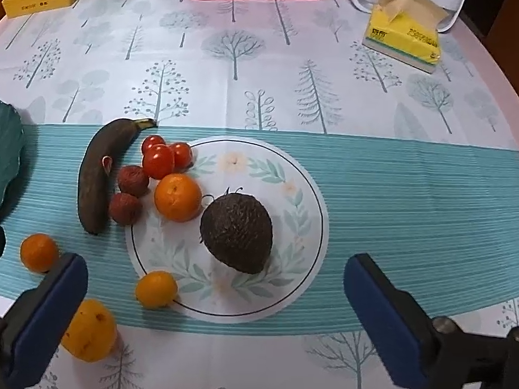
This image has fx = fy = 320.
To grasp the avocado, the gripper must open about 2.5 inches.
The estimated depth of the yellow tissue pack located at (x=404, y=20) from the camera is 16.8 inches.
